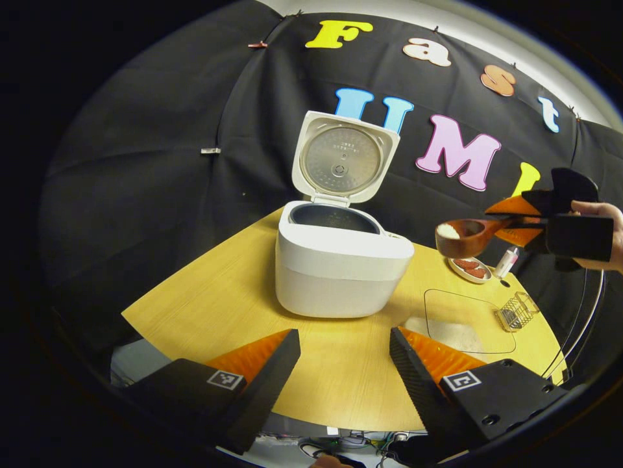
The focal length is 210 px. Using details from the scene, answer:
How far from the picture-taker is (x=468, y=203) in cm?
72.6

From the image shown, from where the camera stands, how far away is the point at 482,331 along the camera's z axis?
323 mm

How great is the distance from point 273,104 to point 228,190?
503 mm

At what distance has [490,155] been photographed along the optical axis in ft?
1.988

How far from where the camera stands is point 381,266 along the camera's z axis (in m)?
0.288

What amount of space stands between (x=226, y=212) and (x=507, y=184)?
4.560 ft

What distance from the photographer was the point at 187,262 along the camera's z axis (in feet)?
2.930

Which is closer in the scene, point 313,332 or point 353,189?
point 313,332

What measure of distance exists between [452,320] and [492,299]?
0.280m

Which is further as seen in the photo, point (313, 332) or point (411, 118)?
point (411, 118)

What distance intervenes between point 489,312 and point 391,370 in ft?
1.364

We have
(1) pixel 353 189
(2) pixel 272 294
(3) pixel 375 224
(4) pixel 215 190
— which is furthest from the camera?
(4) pixel 215 190

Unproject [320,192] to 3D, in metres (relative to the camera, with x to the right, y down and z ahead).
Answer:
(0.022, -0.120, 0.522)

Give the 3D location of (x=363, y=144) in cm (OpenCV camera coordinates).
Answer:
(11.4, -24.0, 43.6)

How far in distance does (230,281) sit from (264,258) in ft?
0.415

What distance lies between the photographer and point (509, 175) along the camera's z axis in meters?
0.601

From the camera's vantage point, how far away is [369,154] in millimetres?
449

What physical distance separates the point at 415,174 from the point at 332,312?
729 mm

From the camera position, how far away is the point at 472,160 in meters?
0.650

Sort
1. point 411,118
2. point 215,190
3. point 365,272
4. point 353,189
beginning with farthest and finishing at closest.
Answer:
point 215,190, point 411,118, point 353,189, point 365,272

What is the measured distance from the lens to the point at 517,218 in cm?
17.1

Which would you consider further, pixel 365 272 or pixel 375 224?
pixel 375 224

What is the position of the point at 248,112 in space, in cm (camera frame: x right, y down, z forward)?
(-31.7, -63.5, 78.6)
